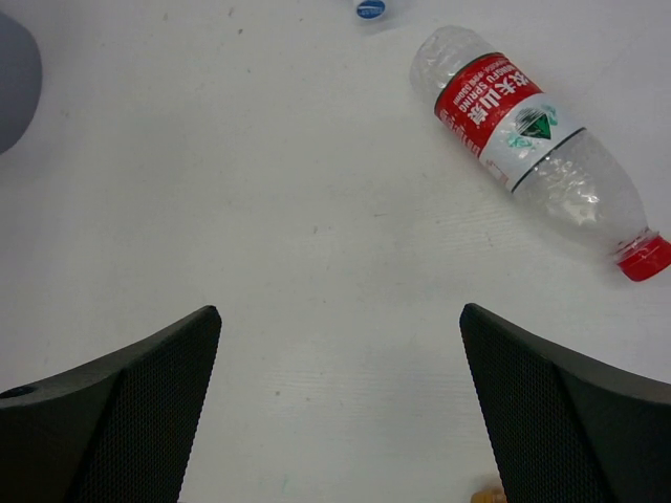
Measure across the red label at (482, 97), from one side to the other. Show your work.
Actual span ≈ 4.5 cm
Edges: (458, 73), (502, 117)
Span in pixels = √((502 − 458)² + (117 − 73)²) = 62 px
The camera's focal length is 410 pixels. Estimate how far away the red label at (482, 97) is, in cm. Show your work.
Depth = focal length × actual span ÷ span in pixels = 410 × 4.5 ÷ 62 = 29.8 cm
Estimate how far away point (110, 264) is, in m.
0.48
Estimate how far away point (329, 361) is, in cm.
37.9
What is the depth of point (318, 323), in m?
0.39
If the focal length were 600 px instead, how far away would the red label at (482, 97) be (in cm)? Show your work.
Depth = focal length × actual span ÷ span in pixels = 600 × 4.5 ÷ 62 = 43.5 cm
